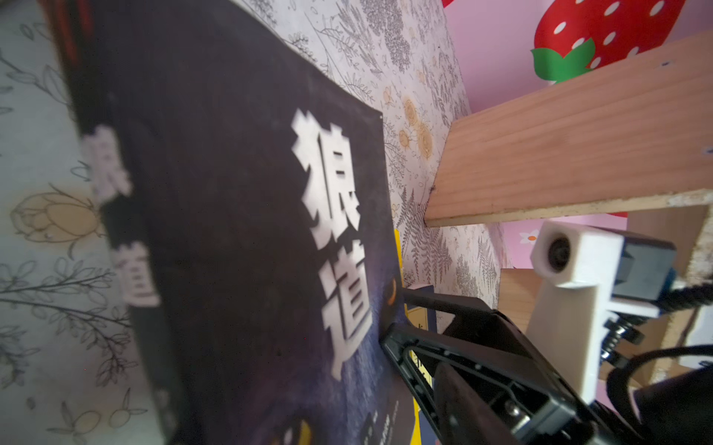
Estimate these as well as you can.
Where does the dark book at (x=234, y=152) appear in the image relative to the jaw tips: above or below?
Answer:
The dark book at (x=234, y=152) appears above the jaw tips in the image.
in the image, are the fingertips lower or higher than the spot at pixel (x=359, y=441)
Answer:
In the image, the fingertips appear higher than the spot at pixel (x=359, y=441).
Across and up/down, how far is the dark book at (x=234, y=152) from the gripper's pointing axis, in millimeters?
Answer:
Go 30 mm to the left and 76 mm up.
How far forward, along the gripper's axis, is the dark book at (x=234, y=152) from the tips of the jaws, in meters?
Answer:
The dark book at (x=234, y=152): 0.010 m.
